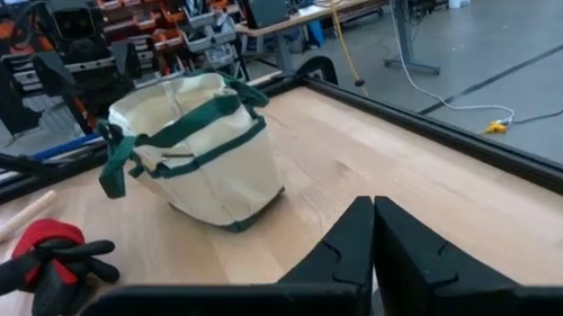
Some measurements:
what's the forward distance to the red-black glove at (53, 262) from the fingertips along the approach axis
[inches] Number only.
7.6
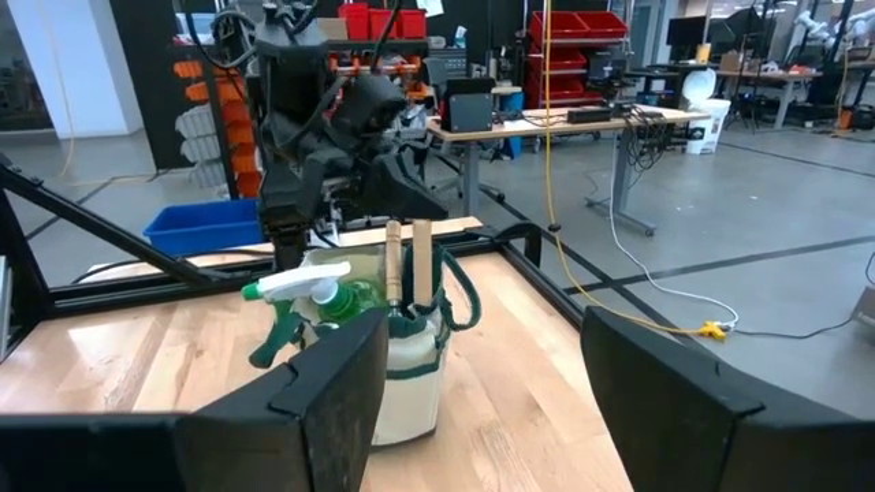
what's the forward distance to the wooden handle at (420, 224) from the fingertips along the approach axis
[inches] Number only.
11.4
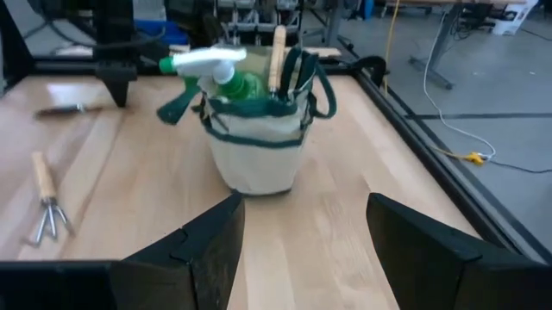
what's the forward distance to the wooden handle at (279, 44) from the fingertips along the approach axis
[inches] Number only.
12.7
